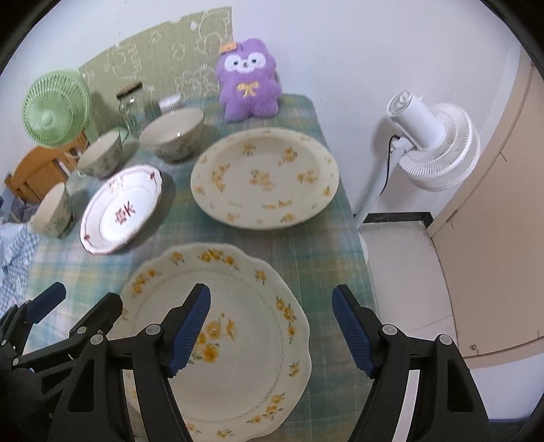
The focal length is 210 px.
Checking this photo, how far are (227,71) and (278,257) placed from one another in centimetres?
41.1

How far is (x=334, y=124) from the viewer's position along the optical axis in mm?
594

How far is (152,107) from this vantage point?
1.343 feet

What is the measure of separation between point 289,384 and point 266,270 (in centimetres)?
11.4

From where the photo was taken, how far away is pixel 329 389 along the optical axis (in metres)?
0.167

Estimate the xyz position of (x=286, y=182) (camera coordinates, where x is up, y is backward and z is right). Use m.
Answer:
(0.075, -0.304, 0.024)

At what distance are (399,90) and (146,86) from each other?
765mm

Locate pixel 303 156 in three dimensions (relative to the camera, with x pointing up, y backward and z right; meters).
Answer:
(0.121, -0.314, 0.052)

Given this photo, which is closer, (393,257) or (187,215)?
(187,215)

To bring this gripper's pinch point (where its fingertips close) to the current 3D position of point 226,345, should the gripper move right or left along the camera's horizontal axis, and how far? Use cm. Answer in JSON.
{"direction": "left", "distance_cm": 4.7}

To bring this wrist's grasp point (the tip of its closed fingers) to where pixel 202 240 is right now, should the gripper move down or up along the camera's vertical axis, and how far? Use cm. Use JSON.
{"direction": "up", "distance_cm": 2.7}

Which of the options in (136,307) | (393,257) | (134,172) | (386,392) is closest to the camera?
(386,392)

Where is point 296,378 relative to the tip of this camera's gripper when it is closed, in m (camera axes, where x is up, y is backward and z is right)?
(-0.091, -0.022, 0.022)

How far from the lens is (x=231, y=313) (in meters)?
0.209

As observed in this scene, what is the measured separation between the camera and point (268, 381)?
0.166 m

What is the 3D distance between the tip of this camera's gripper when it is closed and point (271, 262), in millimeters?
116

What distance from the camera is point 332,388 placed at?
0.168m

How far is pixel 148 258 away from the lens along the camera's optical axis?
25.5 centimetres

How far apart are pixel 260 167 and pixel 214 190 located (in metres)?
0.091

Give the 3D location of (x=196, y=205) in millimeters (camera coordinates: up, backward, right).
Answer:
(41, -297, -110)

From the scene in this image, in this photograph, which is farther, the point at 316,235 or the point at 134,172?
the point at 134,172

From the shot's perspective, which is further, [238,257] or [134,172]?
[134,172]

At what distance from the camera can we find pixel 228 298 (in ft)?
0.712

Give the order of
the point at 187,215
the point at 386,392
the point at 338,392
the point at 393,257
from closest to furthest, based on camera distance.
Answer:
the point at 386,392 → the point at 338,392 → the point at 187,215 → the point at 393,257

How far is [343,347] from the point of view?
0.624ft

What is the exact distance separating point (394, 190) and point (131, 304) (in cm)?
107.6

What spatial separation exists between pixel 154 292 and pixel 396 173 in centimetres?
96.5
